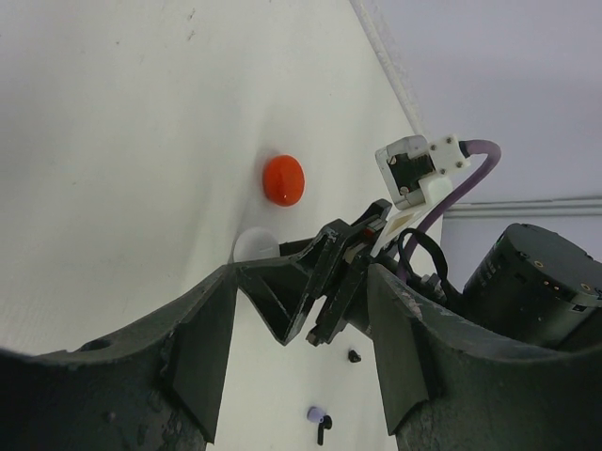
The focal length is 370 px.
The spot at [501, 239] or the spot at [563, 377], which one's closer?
The spot at [563, 377]

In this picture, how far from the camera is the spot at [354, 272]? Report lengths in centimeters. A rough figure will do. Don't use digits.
Twenty-three centimetres

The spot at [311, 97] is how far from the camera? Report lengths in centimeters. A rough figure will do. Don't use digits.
Forty-two centimetres

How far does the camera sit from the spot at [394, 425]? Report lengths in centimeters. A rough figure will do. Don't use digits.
Eleven centimetres

